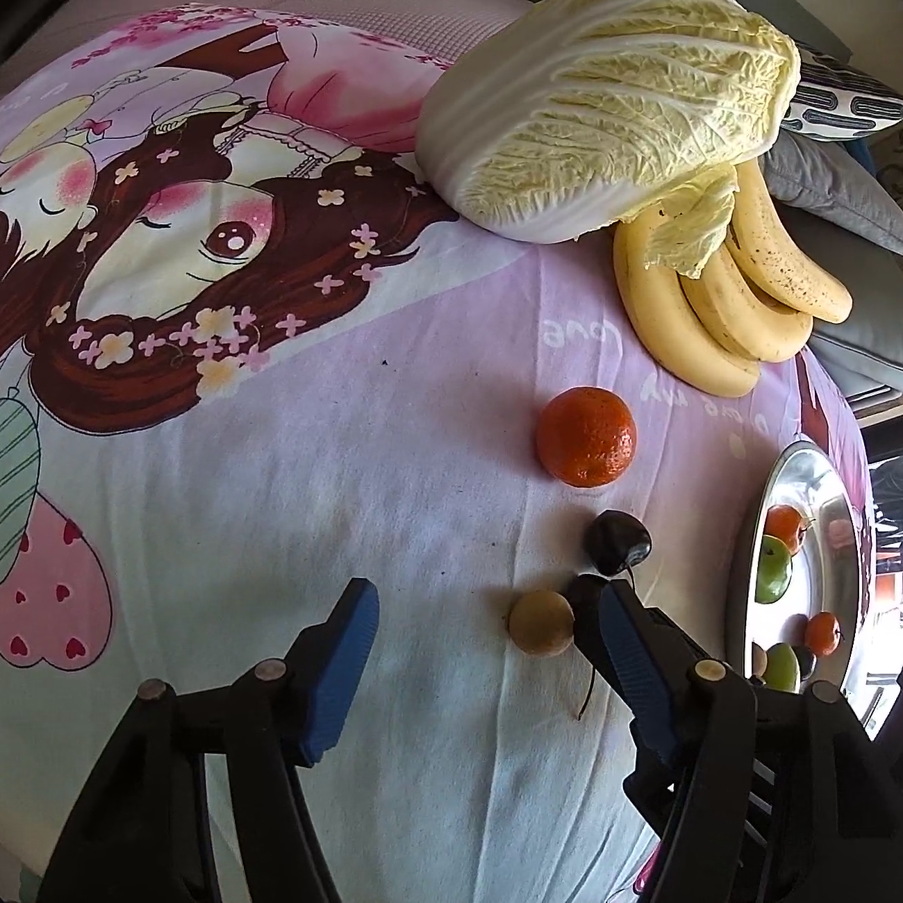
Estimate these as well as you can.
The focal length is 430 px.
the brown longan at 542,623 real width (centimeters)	2.4
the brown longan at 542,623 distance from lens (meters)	0.142
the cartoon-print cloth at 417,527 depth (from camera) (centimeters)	14.3
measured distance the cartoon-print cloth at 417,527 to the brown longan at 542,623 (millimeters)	55
